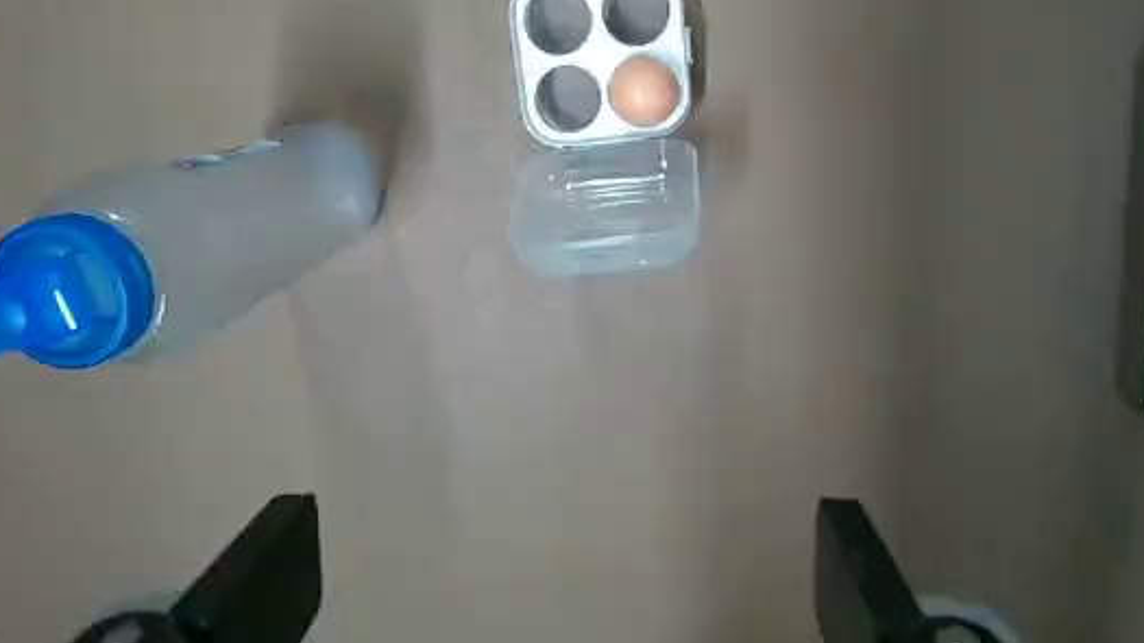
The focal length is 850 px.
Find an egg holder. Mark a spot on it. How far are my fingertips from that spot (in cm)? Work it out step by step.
Where the fingertips would meet: pixel (573, 511), depth: about 15.6 cm
Egg holder: pixel (606, 203), depth: about 52.0 cm
Ahead = object depth - fingertip depth = 52.0 - 15.6 = 36.4 cm
Right of the fingertips: about 0.1 cm
Down from the fingertips: about -7.1 cm
Total distance = sqrt(ahead^2 + right^2 + down^2) = sqrt(36.4^2 + 0.1^2 + (-7.1)^2) = 37.1 cm
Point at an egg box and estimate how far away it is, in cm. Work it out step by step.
Location: (582, 18)
Edges: (516, 65), (689, 43)
Span in pixels = sqrt((689 - 516)^2 + (65 - 43)^2) = 174 px
Actual span: about 10.5 cm
Distance = focal length * actual span / span in pixels = 850 * 10.5 / 174 = 51.3 cm
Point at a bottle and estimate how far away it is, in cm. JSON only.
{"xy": [138, 258], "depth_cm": 34.0}
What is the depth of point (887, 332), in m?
0.56
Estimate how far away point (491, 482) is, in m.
0.61
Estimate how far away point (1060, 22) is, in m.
0.51
